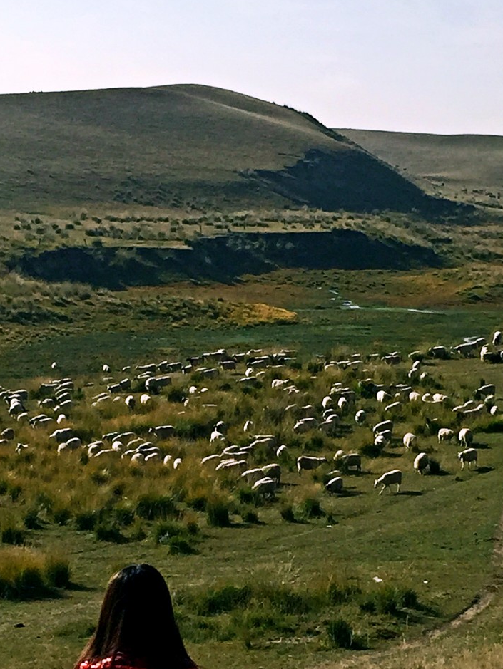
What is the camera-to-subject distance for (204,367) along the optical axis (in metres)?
46.5

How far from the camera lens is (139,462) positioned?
29973mm

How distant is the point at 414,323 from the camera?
60.1 metres

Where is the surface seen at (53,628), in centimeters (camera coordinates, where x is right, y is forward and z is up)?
(-268, 1795, -395)

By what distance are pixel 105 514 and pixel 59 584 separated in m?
4.69

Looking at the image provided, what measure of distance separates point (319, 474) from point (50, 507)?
20.0 feet

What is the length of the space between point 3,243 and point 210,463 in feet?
171

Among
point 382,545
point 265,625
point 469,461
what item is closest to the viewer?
point 265,625

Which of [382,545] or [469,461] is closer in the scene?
[382,545]

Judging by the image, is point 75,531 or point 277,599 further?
point 75,531

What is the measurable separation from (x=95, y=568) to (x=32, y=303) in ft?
139

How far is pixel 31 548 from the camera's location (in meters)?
23.4

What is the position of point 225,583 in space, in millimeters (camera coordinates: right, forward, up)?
(-376, 19184, -3581)

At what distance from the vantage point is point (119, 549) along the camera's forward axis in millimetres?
23611

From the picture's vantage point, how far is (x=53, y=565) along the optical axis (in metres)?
20.9

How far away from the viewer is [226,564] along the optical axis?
72.2 feet

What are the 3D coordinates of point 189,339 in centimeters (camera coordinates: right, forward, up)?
(-260, 5706, -23)

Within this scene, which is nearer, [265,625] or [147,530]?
[265,625]

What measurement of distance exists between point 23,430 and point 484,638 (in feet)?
65.5

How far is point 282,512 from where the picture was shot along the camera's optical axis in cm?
2593

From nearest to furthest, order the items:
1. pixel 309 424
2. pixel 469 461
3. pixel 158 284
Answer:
pixel 469 461, pixel 309 424, pixel 158 284

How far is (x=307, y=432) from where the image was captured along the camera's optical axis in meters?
34.1

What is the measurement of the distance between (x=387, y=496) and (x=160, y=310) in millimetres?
39787
